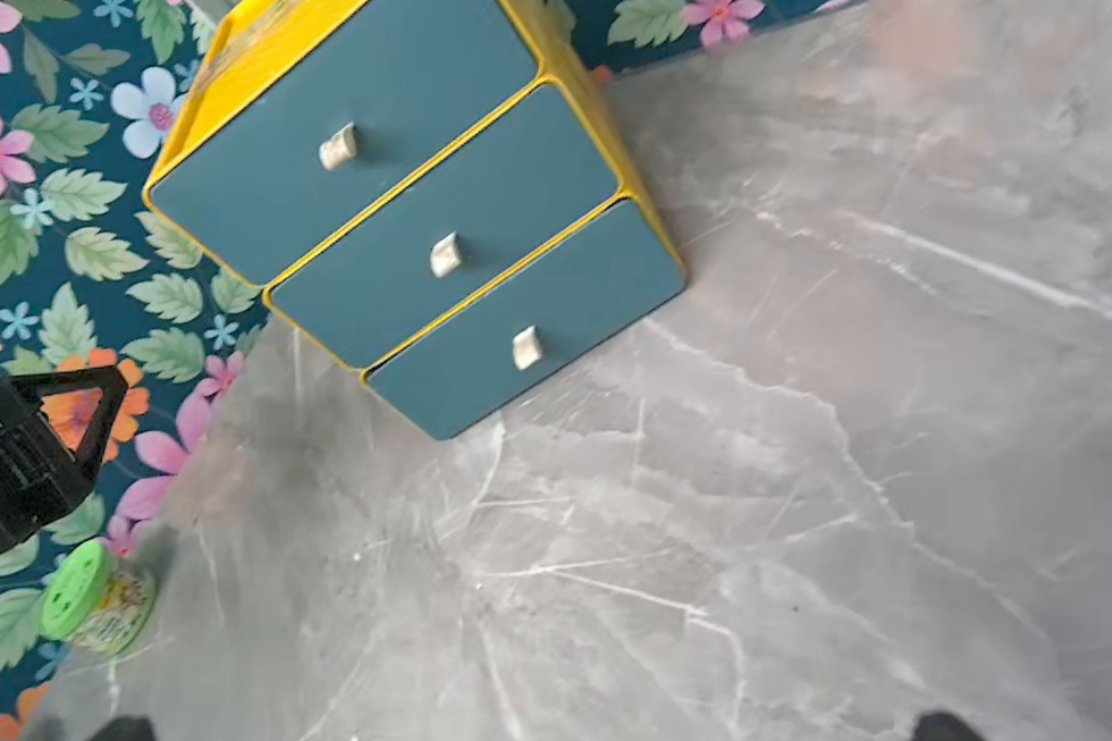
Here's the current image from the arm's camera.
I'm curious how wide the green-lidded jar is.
Around 0.082m

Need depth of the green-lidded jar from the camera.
Around 0.557m

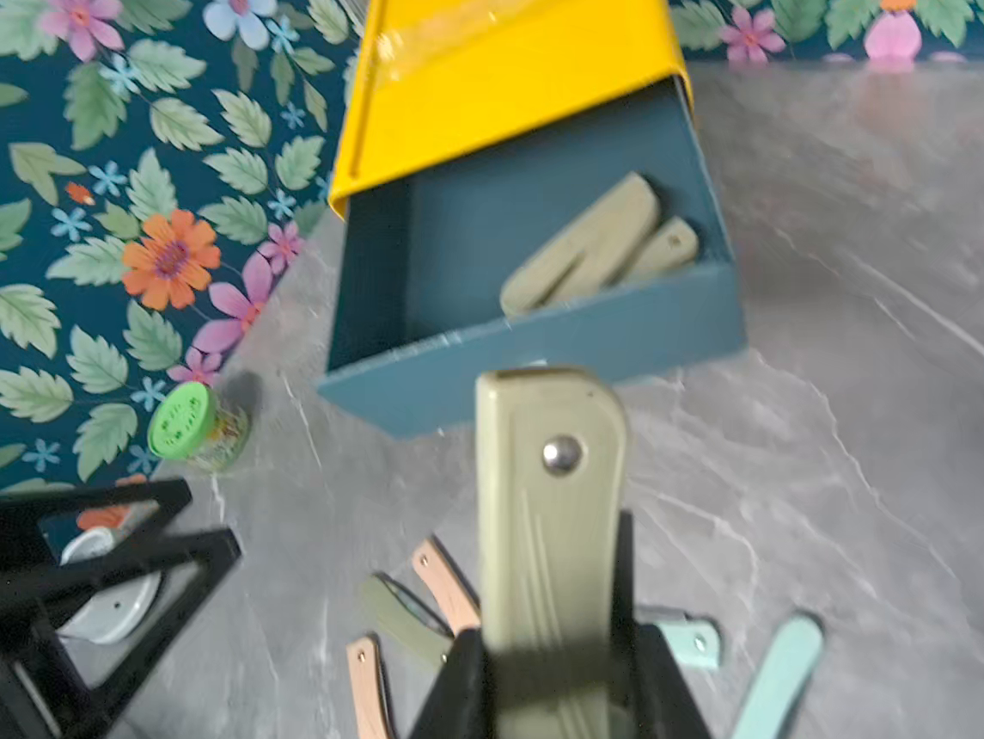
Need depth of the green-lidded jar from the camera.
Around 0.518m

